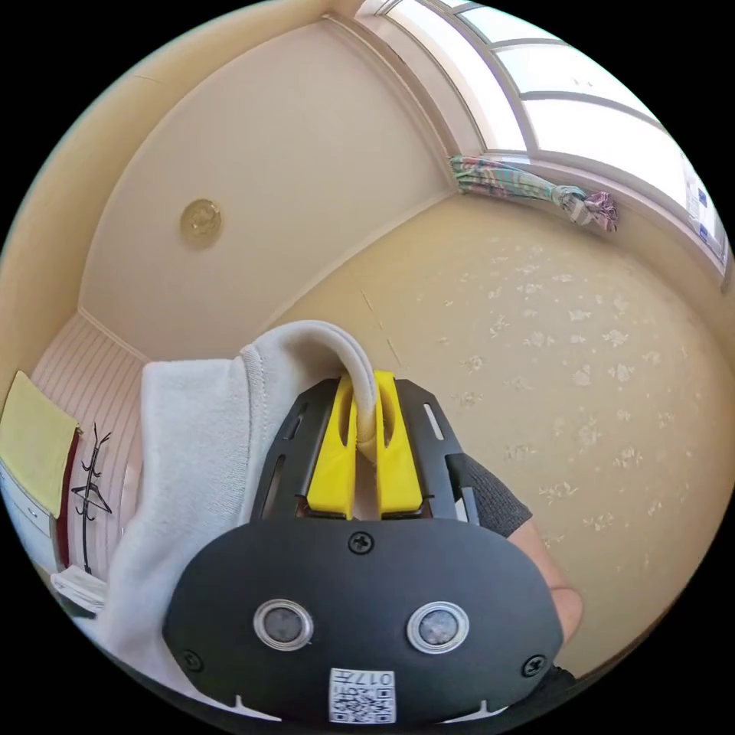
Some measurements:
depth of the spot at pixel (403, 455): 77 mm
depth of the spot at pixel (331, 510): 61 mm
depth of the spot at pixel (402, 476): 70 mm
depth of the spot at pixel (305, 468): 71 mm
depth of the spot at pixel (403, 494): 64 mm
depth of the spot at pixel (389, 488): 67 mm
